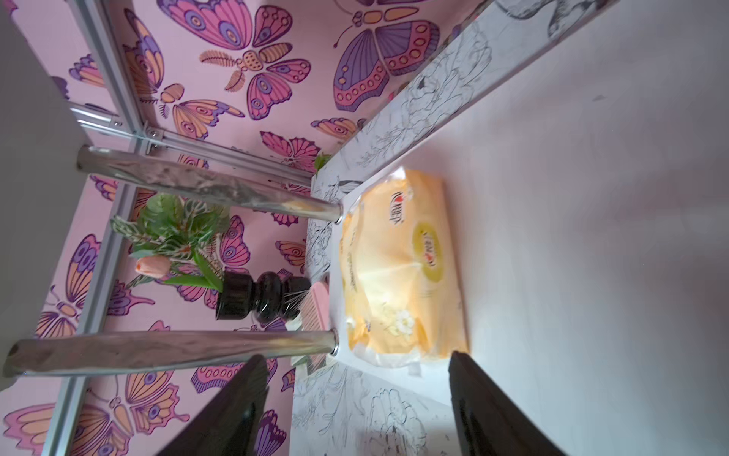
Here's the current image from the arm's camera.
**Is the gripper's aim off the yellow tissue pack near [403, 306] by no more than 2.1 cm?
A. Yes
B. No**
B.

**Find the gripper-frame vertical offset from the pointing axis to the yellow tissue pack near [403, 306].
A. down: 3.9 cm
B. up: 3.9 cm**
A.

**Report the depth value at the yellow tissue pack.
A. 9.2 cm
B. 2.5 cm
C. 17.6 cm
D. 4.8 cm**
C.

